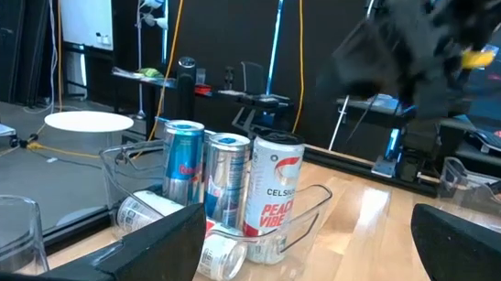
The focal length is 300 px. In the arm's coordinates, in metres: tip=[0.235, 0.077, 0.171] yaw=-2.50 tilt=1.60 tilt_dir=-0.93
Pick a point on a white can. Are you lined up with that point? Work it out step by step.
White can: at (274, 197)
Where the gripper would land if lowered vertically: below the picture
Error right in the picture: about 0.001 m
Error up in the picture: about 0.202 m
Picture right, in the arm's axes = (cos(yaw), sin(yaw)) = (cos(-2.50), sin(-2.50)) = (-0.801, -0.598)
Picture up, in the arm's axes = (-sin(yaw), cos(yaw)) = (0.598, -0.801)
Move = error right * picture right + error up * picture up = 0.001 * (-0.801, -0.598) + 0.202 * (0.598, -0.801) = (0.120, -0.162) m
Goal = tip + move = (0.235, 0.077) + (0.120, -0.162) = (0.355, -0.085) m
Length of the move = sqrt(0.120^2 + (-0.162)^2) = 0.202 m
Lined up (within 0.02 m)? 0.202 >= 0.02, so no
